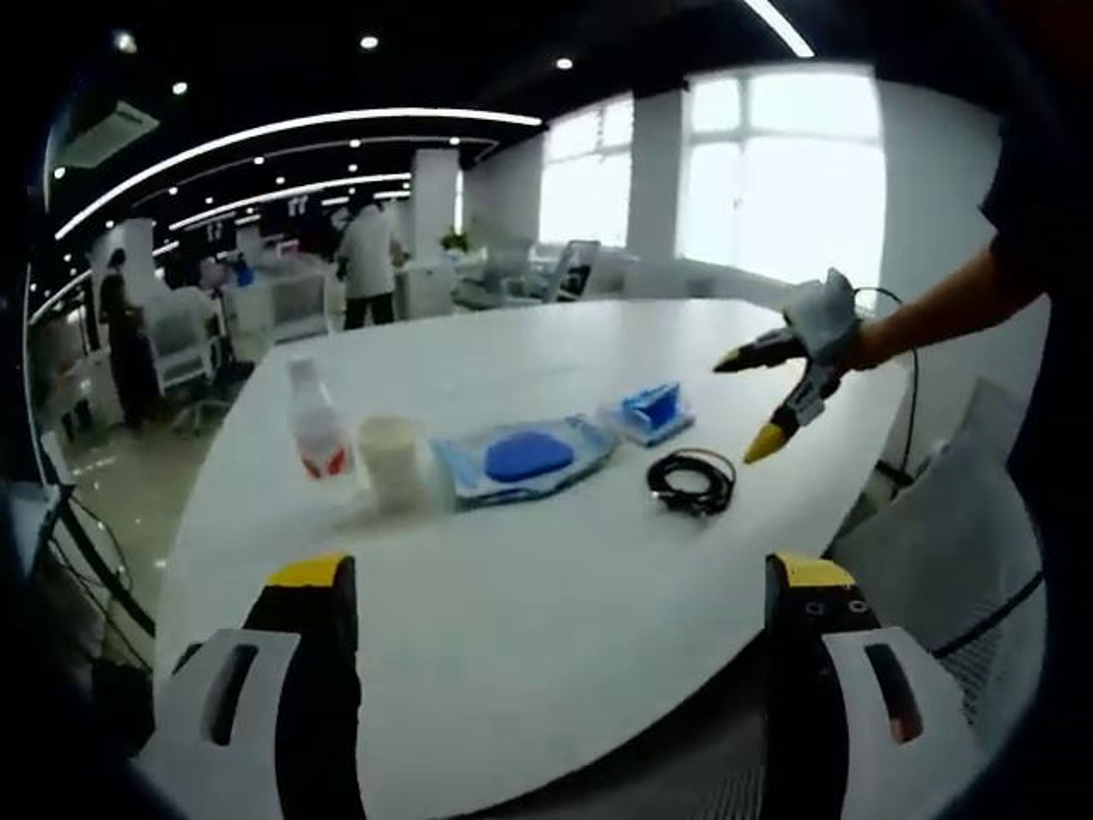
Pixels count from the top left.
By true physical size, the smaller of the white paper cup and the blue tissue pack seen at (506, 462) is the white paper cup.
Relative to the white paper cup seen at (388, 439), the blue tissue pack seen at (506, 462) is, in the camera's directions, 10.8 cm to the right, 3.1 cm down and 8.7 cm forward.
